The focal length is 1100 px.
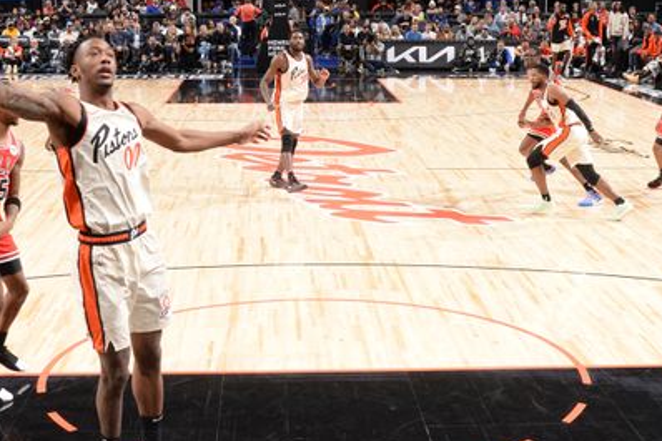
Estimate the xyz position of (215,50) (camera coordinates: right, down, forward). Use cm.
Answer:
(-257, -377, 2435)

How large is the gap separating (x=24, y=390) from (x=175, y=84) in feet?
53.7

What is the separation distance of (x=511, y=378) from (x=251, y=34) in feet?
64.1

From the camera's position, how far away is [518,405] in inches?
230

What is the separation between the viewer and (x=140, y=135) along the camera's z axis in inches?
172

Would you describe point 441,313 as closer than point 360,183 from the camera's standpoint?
Yes

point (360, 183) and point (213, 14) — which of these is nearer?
point (360, 183)

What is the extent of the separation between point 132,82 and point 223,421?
17.5m

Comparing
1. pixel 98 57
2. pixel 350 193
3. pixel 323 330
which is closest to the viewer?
pixel 98 57

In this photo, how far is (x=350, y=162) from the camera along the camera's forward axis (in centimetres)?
1335

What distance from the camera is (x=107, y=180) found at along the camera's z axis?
424 cm

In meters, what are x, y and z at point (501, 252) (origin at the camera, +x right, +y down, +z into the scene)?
(1.40, 0.26, 9.06)

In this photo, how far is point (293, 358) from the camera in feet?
21.5

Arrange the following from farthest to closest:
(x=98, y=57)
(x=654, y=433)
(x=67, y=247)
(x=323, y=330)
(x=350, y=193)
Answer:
(x=350, y=193)
(x=67, y=247)
(x=323, y=330)
(x=654, y=433)
(x=98, y=57)

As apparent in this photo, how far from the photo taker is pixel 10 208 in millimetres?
5832

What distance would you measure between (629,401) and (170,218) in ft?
18.3

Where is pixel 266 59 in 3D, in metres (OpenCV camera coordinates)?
(-1.39, -3.52, 23.90)

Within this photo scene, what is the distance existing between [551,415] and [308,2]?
21.7 metres

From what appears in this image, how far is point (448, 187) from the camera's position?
11.8 m

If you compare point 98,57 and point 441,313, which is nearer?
point 98,57

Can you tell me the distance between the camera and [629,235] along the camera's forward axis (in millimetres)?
9653

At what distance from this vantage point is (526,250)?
9112mm

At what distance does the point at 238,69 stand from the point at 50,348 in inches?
724
